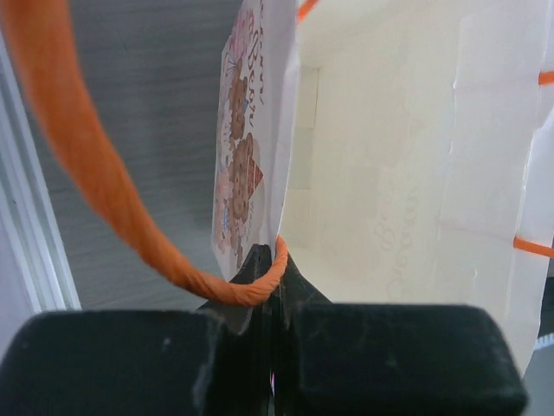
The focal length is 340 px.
what is distance between the spot at (x=89, y=81) and the spot at (x=385, y=321)
[cm] Tell me briefly.
Around 42.4 centimetres.
Compute the norm of the vector from the spot at (x=85, y=28) to the spot at (x=534, y=396). [cm] Tell me briefly.
It's about 89.7 centimetres.
How far away from the viewer does the spot at (x=41, y=269) sit? [cm] Tell me briefly.
It's roughly 38.5 centimetres from the lens.
